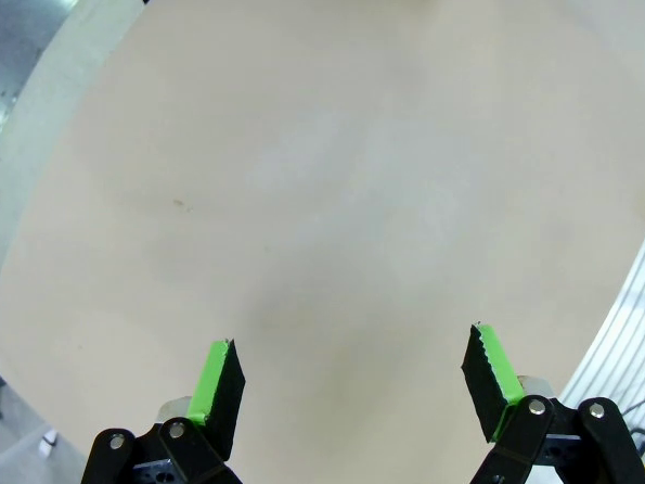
Prompt: camera to the spot at pixel column 263, row 88 longer than camera to the spot at pixel column 553, row 478? Yes or no?
Response: no

Prompt: How far away from the viewer does the spot at pixel column 181, row 347 sit in centimetres?
Response: 35.4 cm

Prompt: i need the depth for the spot at pixel column 24, row 307
(in centimetres)
Response: 36.0 cm

Prompt: Please report the distance between the lens and the spot at pixel column 374, row 449. (in centimetres)
Response: 35.1 cm

Prompt: I'd like to know the distance between the spot at pixel column 331, row 371 and the spot at pixel column 299, row 301. (in centimetres)
Response: 7.2 cm

Prompt: What's the range from the camera to the spot at pixel column 299, row 301 in centimetres?
Response: 35.0 cm

